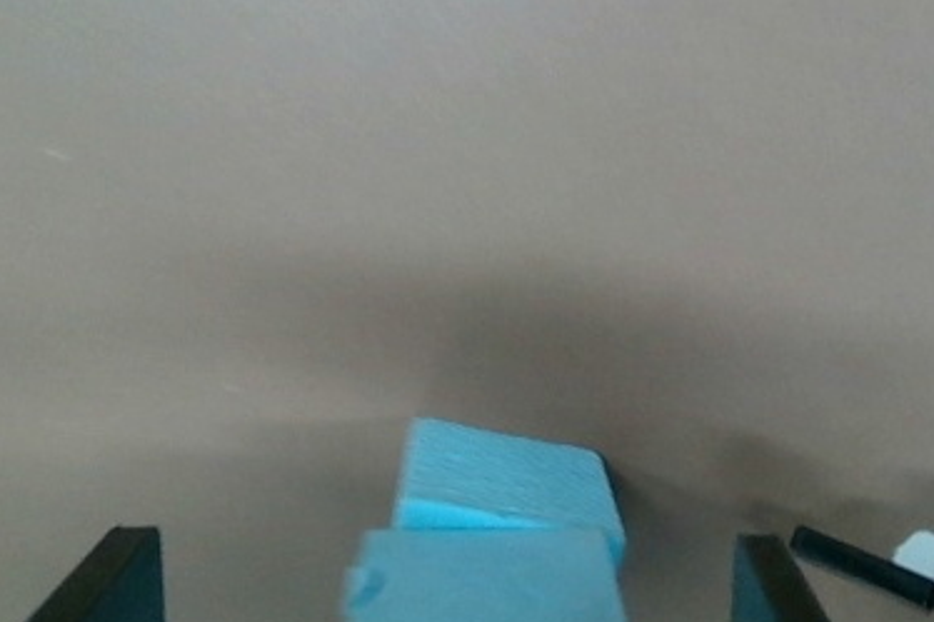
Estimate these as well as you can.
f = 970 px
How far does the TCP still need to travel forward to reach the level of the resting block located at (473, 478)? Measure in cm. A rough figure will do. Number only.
10
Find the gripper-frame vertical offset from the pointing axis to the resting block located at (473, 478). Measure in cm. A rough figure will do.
3 down
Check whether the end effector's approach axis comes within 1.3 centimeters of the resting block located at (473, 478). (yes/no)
no
